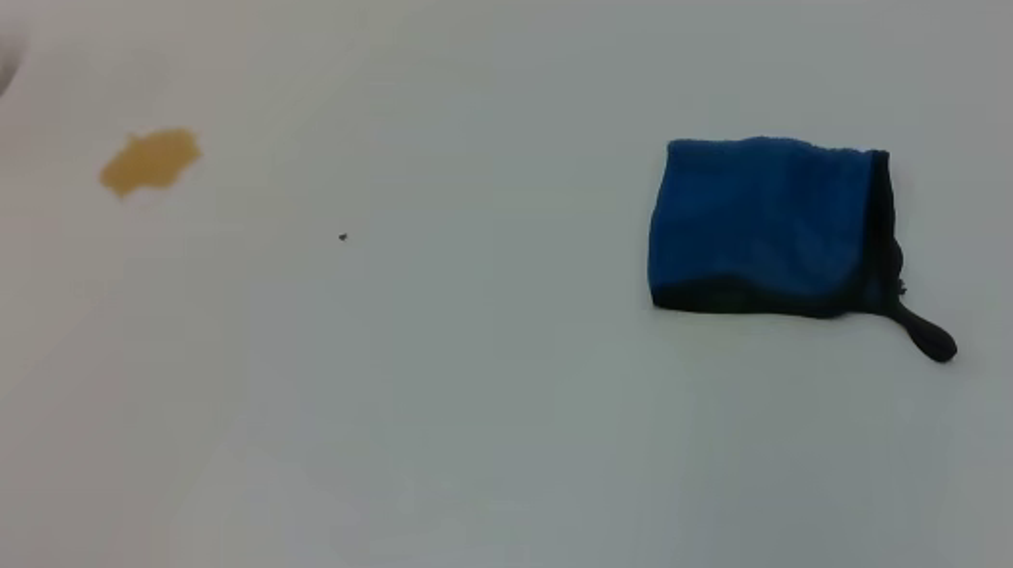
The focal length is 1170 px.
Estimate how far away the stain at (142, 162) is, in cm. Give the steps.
True size ≈ 4.9 cm
Endpoints: (102, 172), (198, 150)
Apparent size = sqrt((198 - 102)^2 + (172 - 150)^2) = 98 px
Depth = focal length * true size / apparent size = 1170 * 4.9 / 98 = 58.5 cm
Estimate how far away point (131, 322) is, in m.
0.567
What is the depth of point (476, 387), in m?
0.552
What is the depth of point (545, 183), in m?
0.620
